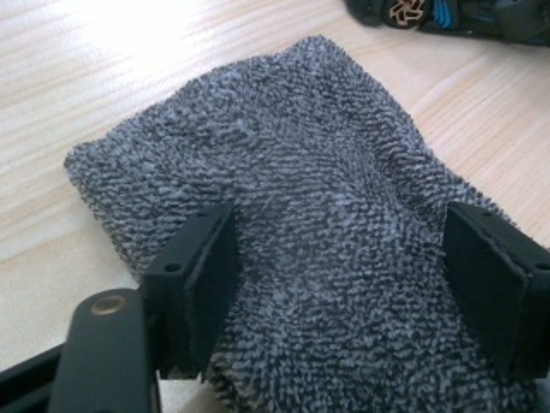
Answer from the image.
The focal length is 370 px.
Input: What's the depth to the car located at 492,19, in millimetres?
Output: 176
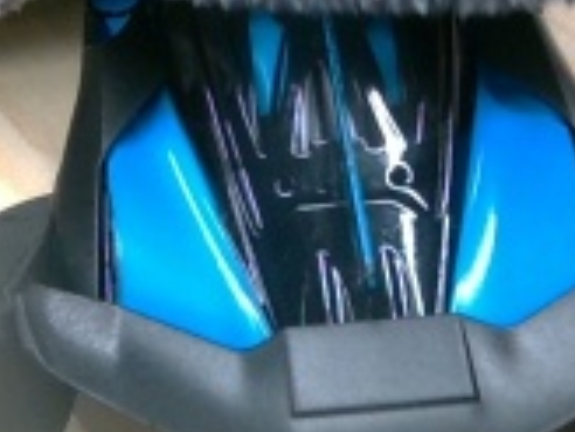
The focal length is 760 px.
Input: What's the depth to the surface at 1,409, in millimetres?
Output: 67
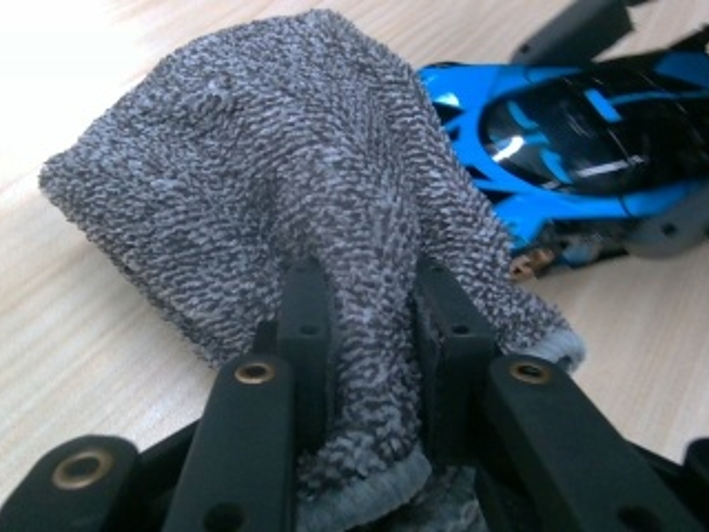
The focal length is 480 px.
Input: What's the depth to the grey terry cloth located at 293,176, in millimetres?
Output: 98
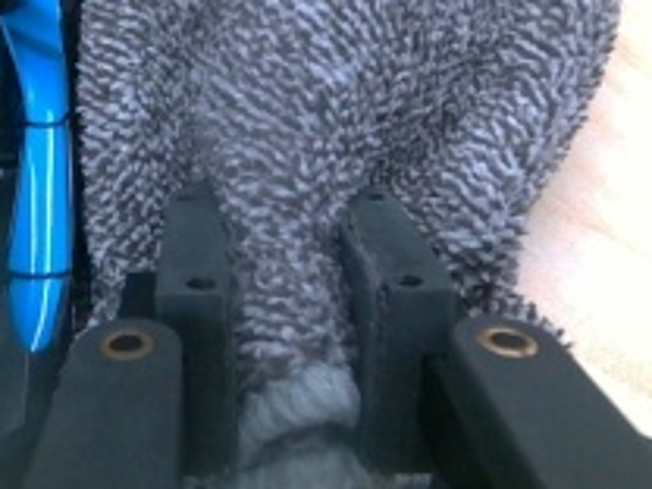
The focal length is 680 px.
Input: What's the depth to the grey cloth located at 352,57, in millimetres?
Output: 83
